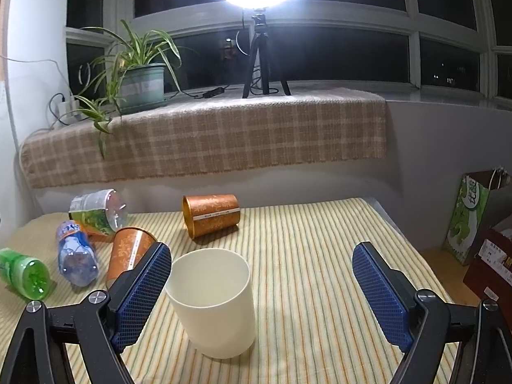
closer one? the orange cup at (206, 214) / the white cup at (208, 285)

the white cup

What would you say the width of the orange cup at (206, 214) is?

6 cm

